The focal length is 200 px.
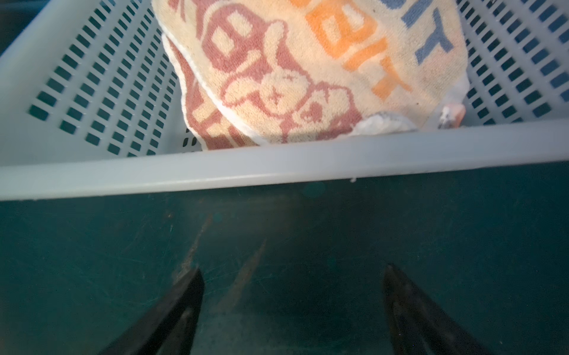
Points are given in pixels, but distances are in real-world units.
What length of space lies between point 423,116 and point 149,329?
0.596 ft

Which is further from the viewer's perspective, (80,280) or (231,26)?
(80,280)

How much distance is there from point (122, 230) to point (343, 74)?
0.211 metres

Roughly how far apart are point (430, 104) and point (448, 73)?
0.033 meters

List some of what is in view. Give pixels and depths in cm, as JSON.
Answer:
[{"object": "cream towel", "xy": [323, 61], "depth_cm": 13.8}]

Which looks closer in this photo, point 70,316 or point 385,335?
point 385,335

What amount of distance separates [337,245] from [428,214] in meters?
0.073

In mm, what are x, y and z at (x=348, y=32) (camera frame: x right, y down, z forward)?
(44, -85, 138)

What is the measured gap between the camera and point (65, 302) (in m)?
0.150

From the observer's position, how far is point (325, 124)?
0.131 m

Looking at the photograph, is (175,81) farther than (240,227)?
Yes

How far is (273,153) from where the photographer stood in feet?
0.234

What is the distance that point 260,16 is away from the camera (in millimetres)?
133

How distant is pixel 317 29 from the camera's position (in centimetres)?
13.5

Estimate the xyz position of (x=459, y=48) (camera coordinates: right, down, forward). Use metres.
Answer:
(0.140, -0.087, 0.160)

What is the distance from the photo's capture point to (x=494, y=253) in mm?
137

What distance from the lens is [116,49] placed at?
15.6cm

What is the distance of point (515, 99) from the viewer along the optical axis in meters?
0.141
